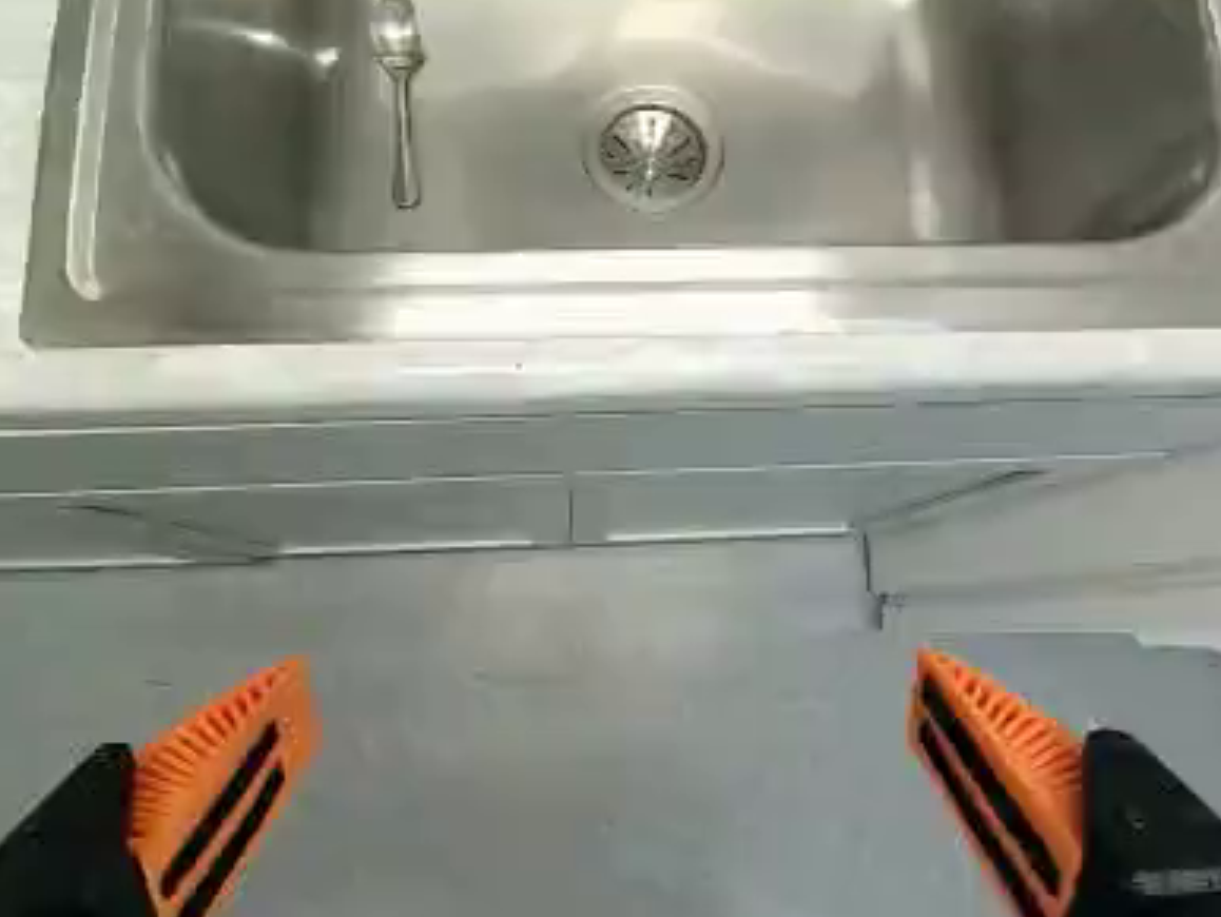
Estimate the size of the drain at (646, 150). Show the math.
True size ≈ 10.7 cm
Edges: (586, 150), (719, 150)
Size in pixels = 719 - 586 = 133 px
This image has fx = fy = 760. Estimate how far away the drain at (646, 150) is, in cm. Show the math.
Distance from the camera = focal length · true size / size in pixels = 760 · 10.7 / 133 = 61.1 cm
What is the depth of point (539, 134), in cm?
60.4
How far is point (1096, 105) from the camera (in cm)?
46.9
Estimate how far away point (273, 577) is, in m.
1.164
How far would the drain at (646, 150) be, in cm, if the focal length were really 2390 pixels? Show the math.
Distance from the camera = focal length · true size / size in pixels = 2390 · 10.7 / 133 = 192.3 cm
